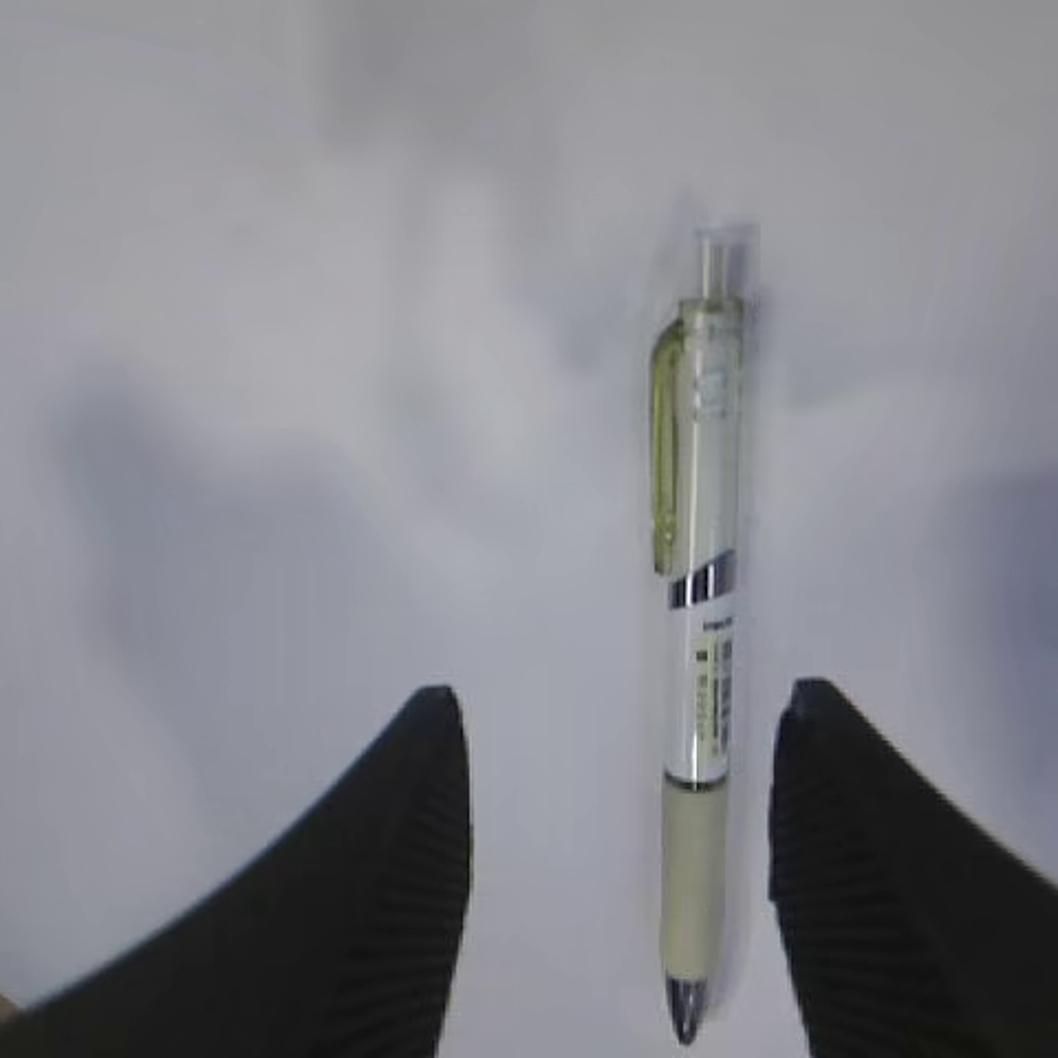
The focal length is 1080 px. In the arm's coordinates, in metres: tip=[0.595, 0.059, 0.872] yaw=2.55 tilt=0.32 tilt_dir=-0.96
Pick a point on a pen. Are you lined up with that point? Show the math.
Pen: pixel (695, 369)
Spot straight below the gripper: (723, 517)
Gap right in the image ≈ -0.006 m
Gap up in the image ≈ 0.025 m
Image right, in the arm's axes = (cos(yaw), sin(yaw)) = (cos(2.55), sin(2.55)) = (-0.830, 0.558)
Image up, in the arm's axes = (-sin(yaw), cos(yaw)) = (-0.558, -0.830)
Move = gap right · image right + gap up · image up = -0.006 · (-0.830, 0.558) + 0.025 · (-0.558, -0.830) = (-0.009, -0.024) m
New position = tip + move = (0.595, 0.059) + (-0.009, -0.024) = (0.586, 0.035) m
Distance to move = √((-0.009)² + (-0.024)²) = 0.026 m
Lined up (within 0.02 m)? 0.026 ≥ 0.02, so no
